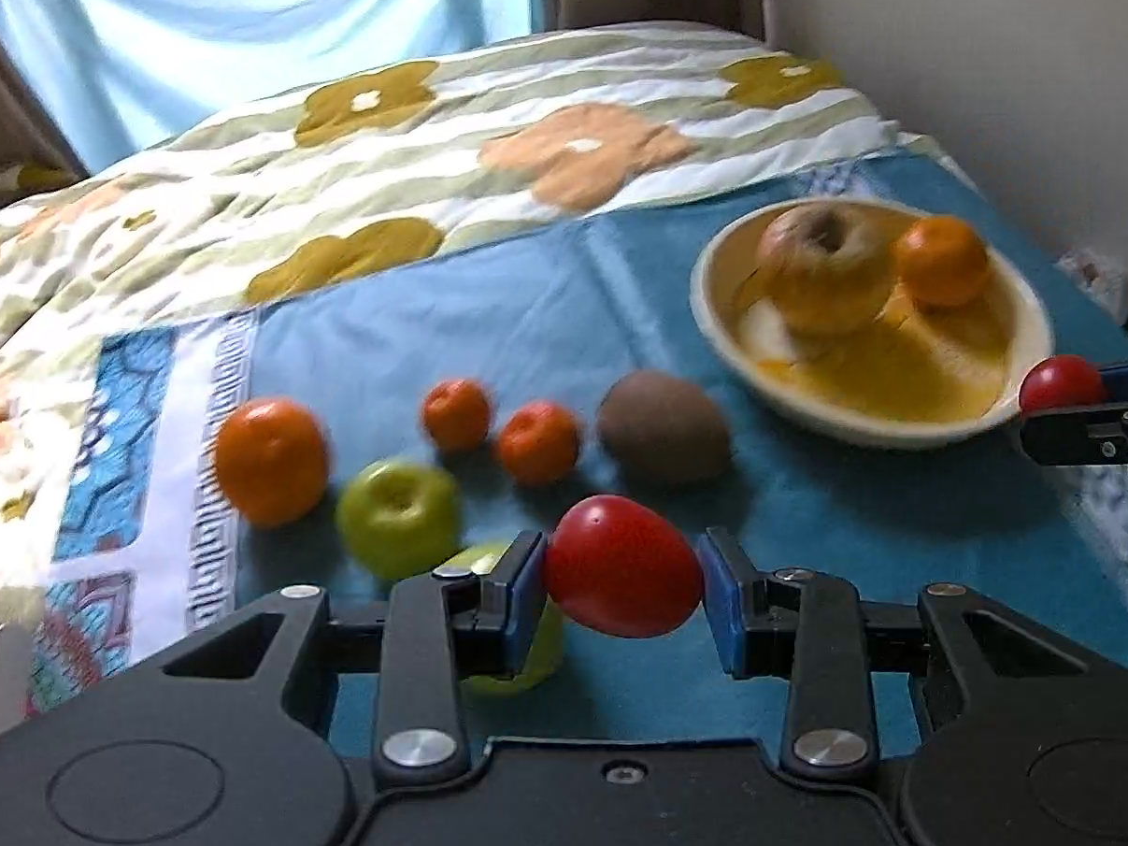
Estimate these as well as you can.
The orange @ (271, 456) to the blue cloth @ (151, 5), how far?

About 1536 mm

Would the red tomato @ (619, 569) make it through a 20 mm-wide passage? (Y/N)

N

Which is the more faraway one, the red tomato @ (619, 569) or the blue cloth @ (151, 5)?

The blue cloth

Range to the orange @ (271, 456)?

About 285 mm

